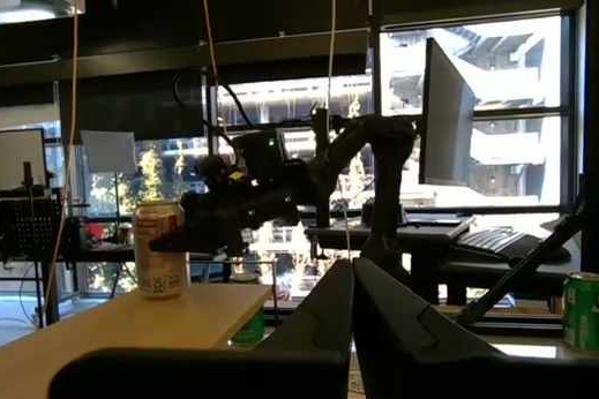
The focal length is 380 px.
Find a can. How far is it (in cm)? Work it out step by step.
Pixel: (164, 276)
Edge pixels: (156, 201), (165, 296)
Apparent size = sqrt((165 - 156)^2 + (296 - 201)^2) = 95 px
True size: about 12.4 cm
Depth = focal length * true size / apparent size = 380 * 12.4 / 95 = 49.6 cm
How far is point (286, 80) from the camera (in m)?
3.195
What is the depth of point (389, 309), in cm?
7.2
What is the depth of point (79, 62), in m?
3.400
